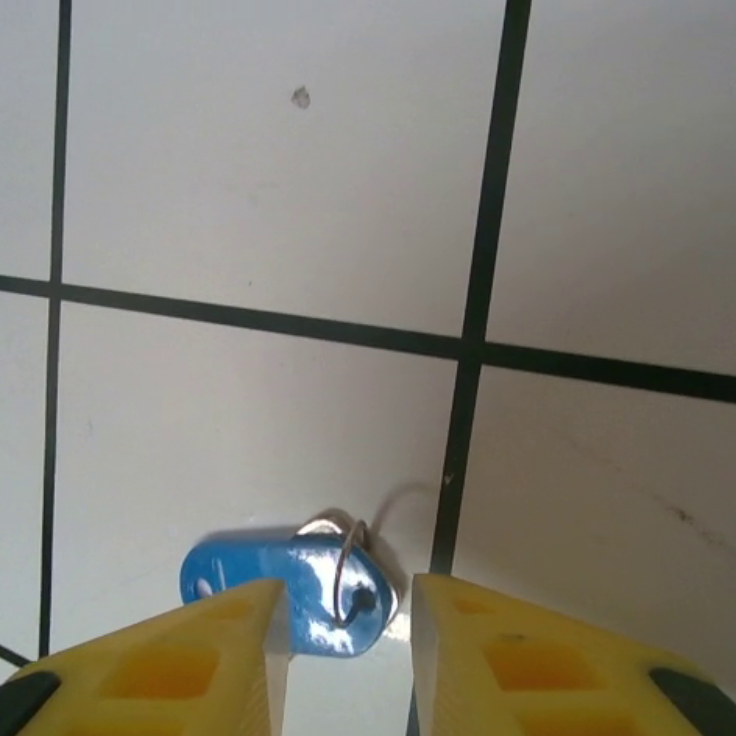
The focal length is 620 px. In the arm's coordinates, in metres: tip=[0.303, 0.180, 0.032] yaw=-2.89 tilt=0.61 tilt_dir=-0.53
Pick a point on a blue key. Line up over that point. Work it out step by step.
Blue key: at (247, 565)
Where the gripper would land: (401, 564)
Gap right in the picture ≈ -0.032 m
Gap up in the picture ≈ -0.004 m
Picture right, in the arm's axes = (cos(yaw), sin(yaw)) = (cos(-2.89), sin(-2.89)) = (-0.969, -0.249)
Picture up, in the arm's axes = (-sin(yaw), cos(yaw)) = (0.249, -0.969)
Move = gap right · picture right + gap up · picture up = -0.032 · (-0.969, -0.249) + (-0.004) · (0.249, -0.969) = (0.030, 0.012) m
New position = tip + move = (0.303, 0.180) + (0.030, 0.012) = (0.333, 0.192) m
Distance to move = √(0.030² + 0.012²) = 0.032 m
Lined up before the move (within 0.02 m)? 0.032 ≥ 0.02, so no
